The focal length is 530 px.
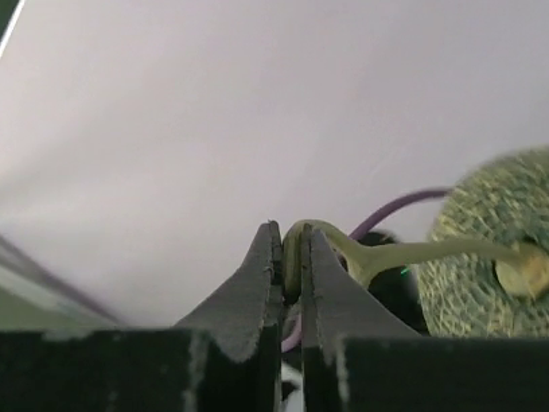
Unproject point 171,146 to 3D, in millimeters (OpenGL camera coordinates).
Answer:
(-162, 96, -837)

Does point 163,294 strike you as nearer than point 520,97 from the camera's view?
No

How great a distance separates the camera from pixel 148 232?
892mm

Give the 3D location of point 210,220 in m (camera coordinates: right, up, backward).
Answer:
(-0.105, -0.022, -0.882)

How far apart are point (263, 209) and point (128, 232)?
0.748ft

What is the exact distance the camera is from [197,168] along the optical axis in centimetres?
85.0

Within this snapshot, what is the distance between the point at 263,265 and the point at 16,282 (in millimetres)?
900

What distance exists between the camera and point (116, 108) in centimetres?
81.8

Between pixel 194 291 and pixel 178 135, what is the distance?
0.911ft

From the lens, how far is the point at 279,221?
881 mm

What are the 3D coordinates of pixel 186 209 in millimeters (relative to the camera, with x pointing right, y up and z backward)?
(-144, -4, -876)

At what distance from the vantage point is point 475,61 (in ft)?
2.574

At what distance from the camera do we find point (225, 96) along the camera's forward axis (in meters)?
0.807

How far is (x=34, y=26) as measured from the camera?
0.777m

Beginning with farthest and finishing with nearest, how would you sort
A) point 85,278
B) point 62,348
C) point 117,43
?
point 85,278 → point 117,43 → point 62,348

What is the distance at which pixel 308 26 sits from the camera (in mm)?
769

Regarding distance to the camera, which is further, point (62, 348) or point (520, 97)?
point (520, 97)

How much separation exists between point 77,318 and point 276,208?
38.8 cm

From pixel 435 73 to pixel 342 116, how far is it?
0.519 ft

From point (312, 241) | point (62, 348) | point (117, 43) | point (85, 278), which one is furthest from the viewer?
point (85, 278)

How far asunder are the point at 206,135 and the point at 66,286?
14.51 inches

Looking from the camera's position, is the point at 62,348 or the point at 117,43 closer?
the point at 62,348

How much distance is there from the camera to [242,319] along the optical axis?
81 mm
